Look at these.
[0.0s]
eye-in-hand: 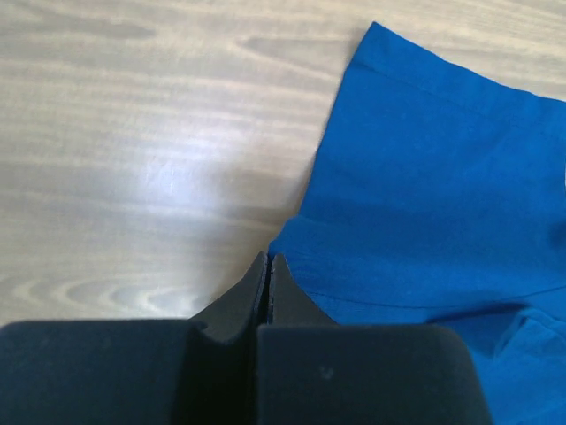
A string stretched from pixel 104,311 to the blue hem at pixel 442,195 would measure 9 inches.
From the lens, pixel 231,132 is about 9 inches away.
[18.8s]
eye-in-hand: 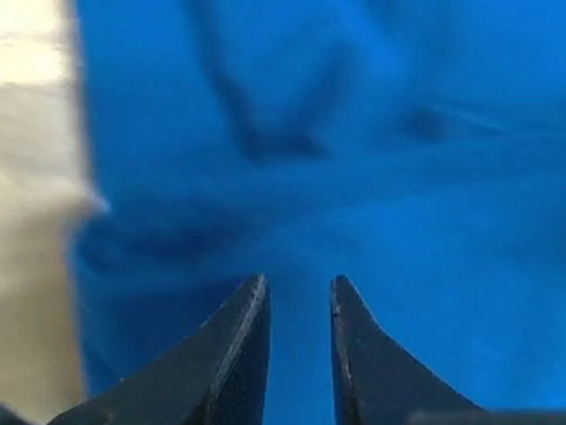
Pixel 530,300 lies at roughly 9 inches from the camera.
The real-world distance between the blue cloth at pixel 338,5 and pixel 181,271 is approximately 3 inches.
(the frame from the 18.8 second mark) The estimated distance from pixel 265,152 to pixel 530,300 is 4 inches.
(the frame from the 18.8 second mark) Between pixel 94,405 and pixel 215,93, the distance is 5 inches.
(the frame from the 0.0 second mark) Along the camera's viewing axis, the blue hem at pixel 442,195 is 9 inches out.
